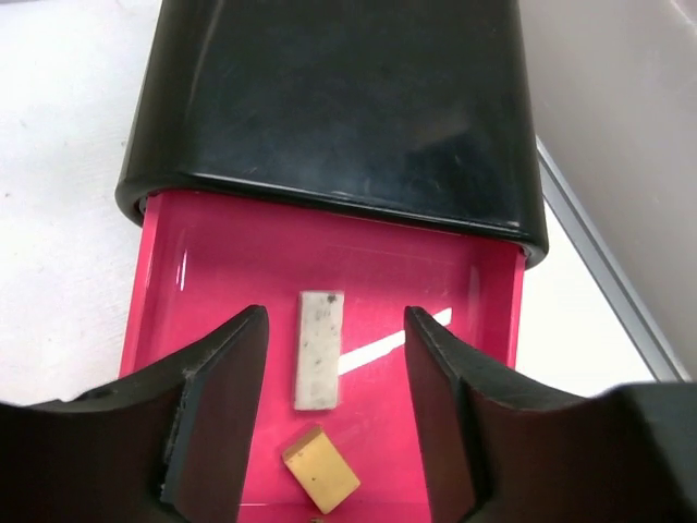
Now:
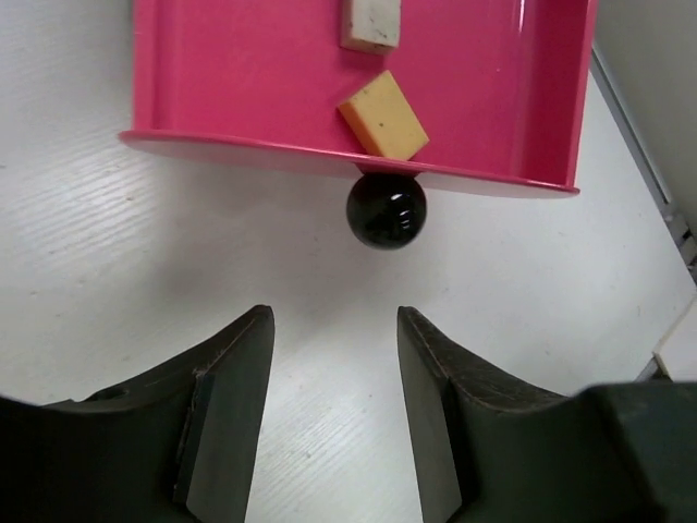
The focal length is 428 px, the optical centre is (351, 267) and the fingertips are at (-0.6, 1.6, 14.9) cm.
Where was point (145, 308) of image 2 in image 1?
out of view
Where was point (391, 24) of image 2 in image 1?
[329, 394]
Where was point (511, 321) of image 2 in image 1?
out of view
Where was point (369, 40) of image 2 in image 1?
[310, 409]
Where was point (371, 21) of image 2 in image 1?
[312, 395]
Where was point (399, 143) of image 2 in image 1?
[329, 492]
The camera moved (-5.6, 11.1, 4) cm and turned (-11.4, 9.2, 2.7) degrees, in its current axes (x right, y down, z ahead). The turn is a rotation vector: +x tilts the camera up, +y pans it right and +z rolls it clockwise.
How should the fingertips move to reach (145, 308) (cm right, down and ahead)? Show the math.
Match in image 1: out of view, so can't triangulate
Estimated depth ≈ 22.2 cm
Right of the camera = (x − centre x) × depth / focal length = (145 − 351) × 22.2 / 428 = -10.7 cm
Down from the camera = (y − centre y) × depth / focal length = (308 − 267) × 22.2 / 428 = 2.1 cm
From the fingertips = (right, down, depth) − fingertips = (-10.7, 2.1, 22.2) − (-0.6, 1.6, 14.9) = (-10.1, 0.5, 7.3) cm
Would closing now pinch that exact spot? no
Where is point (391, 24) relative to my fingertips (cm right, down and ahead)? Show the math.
Match in image 1: (329, 394)
Lens distortion: small
Without the rotation = (329, 394) rotated by (11.4, -9.2, -2.7) degrees = (265, 309)
Parallax in y = 309 − 24 = 285 px
Pixels from centre = 309 − 267 = 42 px
Depth = (focal length × move down − pixels from centre × move ahead) / parallax = (428 × 11.1 − 42 × 4) / 285 = (4750.8 − 168) / 285 = 4582.8 / 285 = 16.1 cm
Right of the camera ≈ 1.5 cm
Down from the camera ≈ -9.3 cm
From the fingertips = (right, down, depth) − fingertips = (1.5, -9.3, 16.1) − (-0.6, 1.6, 14.9) = (2.1, -10.9, 1.2) cm
Would closing now pinch that exact spot? no
